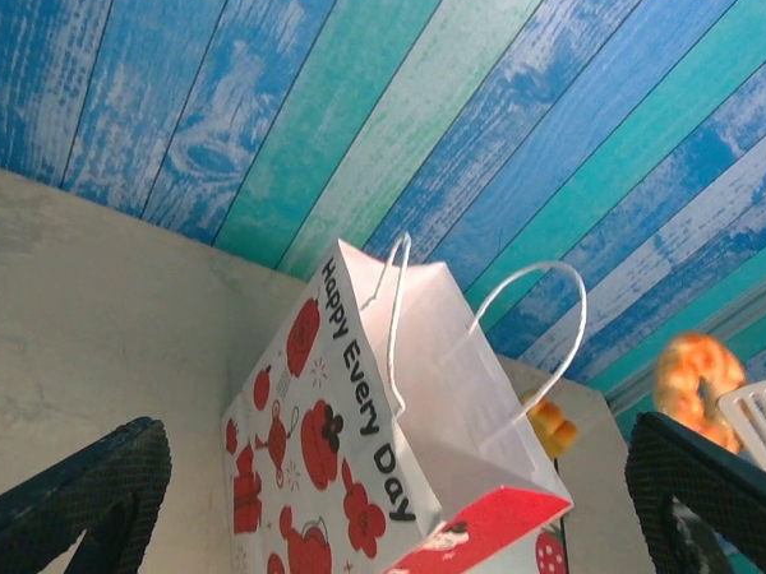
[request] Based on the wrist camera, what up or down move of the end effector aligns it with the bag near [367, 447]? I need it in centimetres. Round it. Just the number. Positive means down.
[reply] 15
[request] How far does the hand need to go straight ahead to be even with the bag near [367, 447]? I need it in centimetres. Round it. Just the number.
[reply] 14
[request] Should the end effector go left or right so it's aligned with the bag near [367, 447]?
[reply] left
